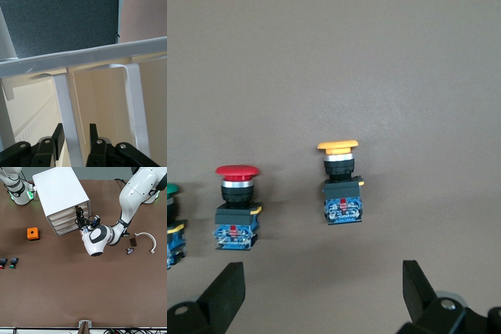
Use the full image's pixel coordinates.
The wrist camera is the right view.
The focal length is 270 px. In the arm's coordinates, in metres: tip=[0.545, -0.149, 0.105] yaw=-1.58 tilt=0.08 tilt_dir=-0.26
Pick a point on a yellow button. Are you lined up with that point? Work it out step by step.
Yellow button: pixel (339, 188)
Where the gripper would land: (327, 221)
Offset right in the picture ~ 0.013 m
Offset up in the picture ~ 0.036 m
Picture right, in the arm's axes = (cos(yaw), sin(yaw)) = (cos(-1.58), sin(-1.58)) = (-0.009, -1.000)
Picture up, in the arm's axes = (-sin(yaw), cos(yaw)) = (1.000, -0.009)
Move = offset right * picture right + offset up * picture up = 0.013 * (-0.009, -1.000) + 0.036 * (1.000, -0.009) = (0.036, -0.013) m
Target = tip + move = (0.545, -0.149) + (0.036, -0.013) = (0.581, -0.162) m
Distance to move = sqrt(0.036**2 + (-0.013)**2) = 0.038 m
Lined up (within 0.02 m)? 0.038 >= 0.02, so no
